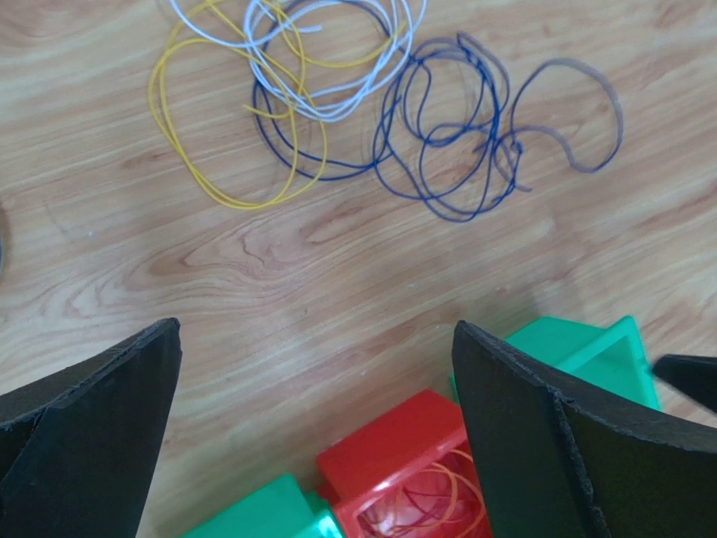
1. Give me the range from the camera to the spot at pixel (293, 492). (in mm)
312 millimeters
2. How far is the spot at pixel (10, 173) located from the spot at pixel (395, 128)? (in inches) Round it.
10 inches
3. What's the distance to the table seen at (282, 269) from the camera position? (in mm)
330 millimeters
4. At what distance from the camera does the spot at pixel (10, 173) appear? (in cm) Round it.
26 centimeters
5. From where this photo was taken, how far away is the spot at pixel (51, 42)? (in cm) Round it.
27 centimeters
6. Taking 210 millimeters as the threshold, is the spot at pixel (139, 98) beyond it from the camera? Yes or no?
Yes
